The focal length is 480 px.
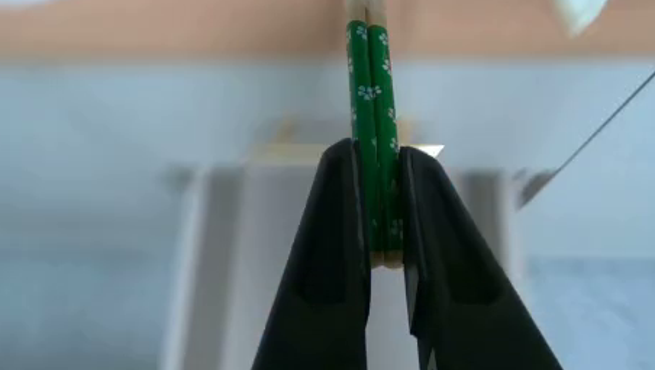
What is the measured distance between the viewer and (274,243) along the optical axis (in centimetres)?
58.5

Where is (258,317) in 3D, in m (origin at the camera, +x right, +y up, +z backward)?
(-0.085, -0.162, -0.595)

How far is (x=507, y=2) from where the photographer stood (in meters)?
0.258

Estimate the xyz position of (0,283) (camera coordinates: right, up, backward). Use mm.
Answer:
(-691, -208, -1031)

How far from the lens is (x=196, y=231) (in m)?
0.498

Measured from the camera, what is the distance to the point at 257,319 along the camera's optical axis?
1.948 feet

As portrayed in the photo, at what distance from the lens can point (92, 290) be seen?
100.2cm

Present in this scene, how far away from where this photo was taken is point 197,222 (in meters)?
0.500

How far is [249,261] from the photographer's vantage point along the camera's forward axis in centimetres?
60.0

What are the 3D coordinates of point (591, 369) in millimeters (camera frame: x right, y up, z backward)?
(484, -337, -860)

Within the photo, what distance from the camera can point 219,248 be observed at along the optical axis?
0.550 metres

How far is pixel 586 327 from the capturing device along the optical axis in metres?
0.878
